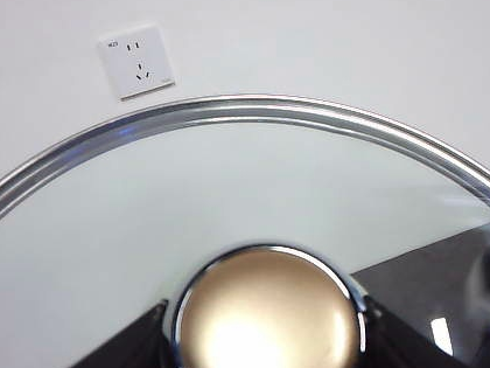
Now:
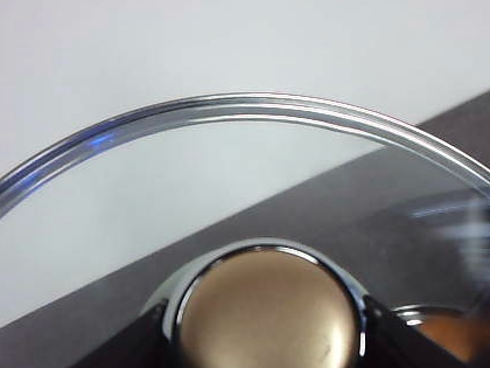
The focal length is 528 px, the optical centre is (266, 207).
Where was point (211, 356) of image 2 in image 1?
moved
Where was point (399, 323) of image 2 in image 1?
on the gripper
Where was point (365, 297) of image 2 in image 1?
on the gripper
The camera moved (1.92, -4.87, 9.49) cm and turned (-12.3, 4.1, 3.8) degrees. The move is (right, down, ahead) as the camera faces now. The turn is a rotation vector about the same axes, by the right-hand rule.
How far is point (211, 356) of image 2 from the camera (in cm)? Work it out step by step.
Match in image 1: it moved, so can't triangulate
Estimated depth ≈ 10.4 cm
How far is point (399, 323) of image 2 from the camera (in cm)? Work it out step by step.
Match in image 1: it moves with the camera, so can't triangulate
Estimated depth ≈ 11.3 cm
